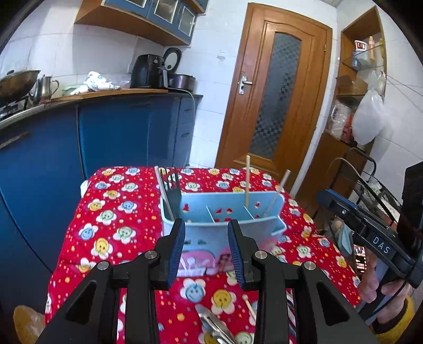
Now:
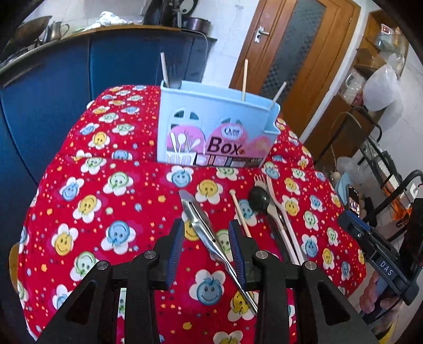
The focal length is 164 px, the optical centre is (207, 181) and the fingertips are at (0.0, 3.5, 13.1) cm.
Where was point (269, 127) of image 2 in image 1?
[277, 228]
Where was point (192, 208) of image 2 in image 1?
[210, 321]
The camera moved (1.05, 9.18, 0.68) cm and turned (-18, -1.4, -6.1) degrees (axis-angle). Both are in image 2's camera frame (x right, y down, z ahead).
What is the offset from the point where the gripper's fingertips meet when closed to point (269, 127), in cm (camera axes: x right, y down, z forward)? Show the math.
Same point in image 1: (277, 228)
Lens distortion: too large to triangulate
Depth by eye ≈ 26.6 cm
Right of the camera ≈ 11.0 cm
Down from the camera ≈ -9.5 cm
From the fingertips = (right, down, depth) - fingertips = (11.0, -9.5, 26.6) - (0.0, 3.5, 13.1) = (11.0, -13.0, 13.5) cm
Between the fingers? no
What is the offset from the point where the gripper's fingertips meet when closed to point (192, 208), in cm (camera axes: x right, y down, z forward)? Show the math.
Same point in image 1: (210, 321)
Lens distortion: too large to triangulate
Depth by eye ≈ 19.2 cm
Right of the camera = (x - centre x) · depth / focal length = (192 - 207) · 19.2 / 164 = -1.8 cm
Down from the camera = (y - centre y) · depth / focal length = (208 - 181) · 19.2 / 164 = 3.2 cm
From the fingertips = (right, down, depth) - fingertips = (-1.8, 3.2, 19.2) - (0.0, 3.5, 13.1) = (-1.8, -0.3, 6.1) cm
Between the fingers? no
